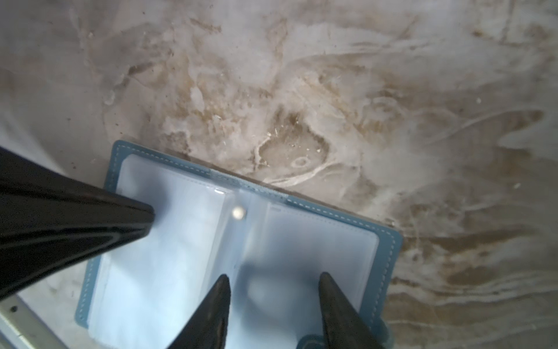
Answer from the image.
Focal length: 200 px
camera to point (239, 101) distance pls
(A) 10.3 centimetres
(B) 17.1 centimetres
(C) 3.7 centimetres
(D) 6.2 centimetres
A
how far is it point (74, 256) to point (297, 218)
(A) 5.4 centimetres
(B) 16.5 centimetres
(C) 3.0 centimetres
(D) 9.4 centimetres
D
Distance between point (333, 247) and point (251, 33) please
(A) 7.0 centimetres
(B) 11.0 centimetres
B
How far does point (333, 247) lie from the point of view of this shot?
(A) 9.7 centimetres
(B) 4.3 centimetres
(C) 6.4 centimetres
A
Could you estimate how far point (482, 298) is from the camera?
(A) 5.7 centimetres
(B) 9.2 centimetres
B
